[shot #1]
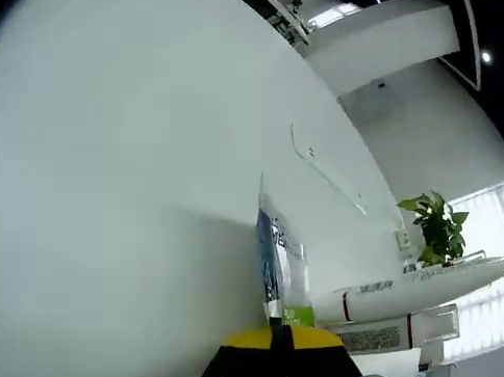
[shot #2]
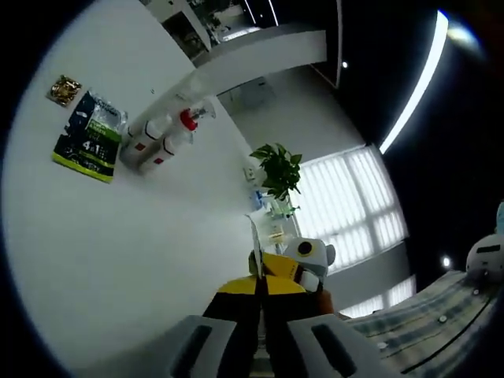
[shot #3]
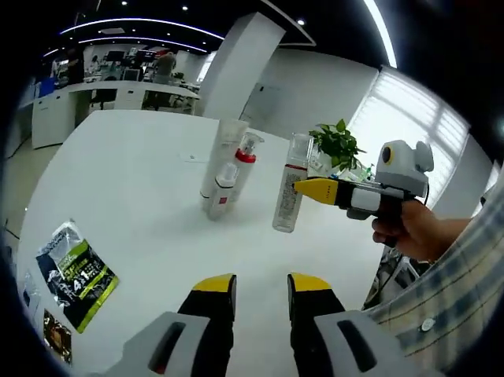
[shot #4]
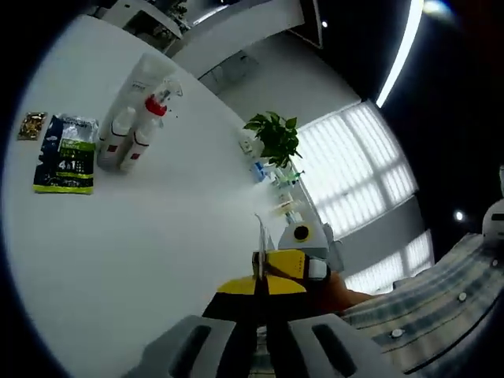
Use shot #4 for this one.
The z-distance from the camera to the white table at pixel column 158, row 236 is 24 cm.
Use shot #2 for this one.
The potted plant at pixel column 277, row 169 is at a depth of 99 cm.
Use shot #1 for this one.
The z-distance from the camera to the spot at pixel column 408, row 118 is 223 cm.
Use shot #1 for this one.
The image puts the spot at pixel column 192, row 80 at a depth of 18 cm.
